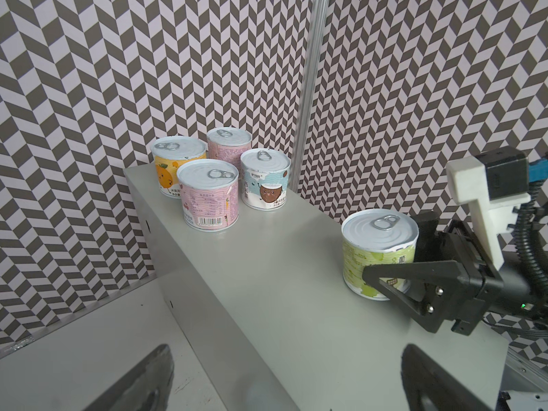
the green can at (x=378, y=245) depth (cm) = 21.7
lens-to-spot at (x=114, y=251) distance (cm) = 57.6
the spot at (x=379, y=239) depth estimate (cm) = 22.5
the spot at (x=421, y=368) range from camera (cm) = 7.0
the spot at (x=319, y=89) distance from lens (cm) = 77.4
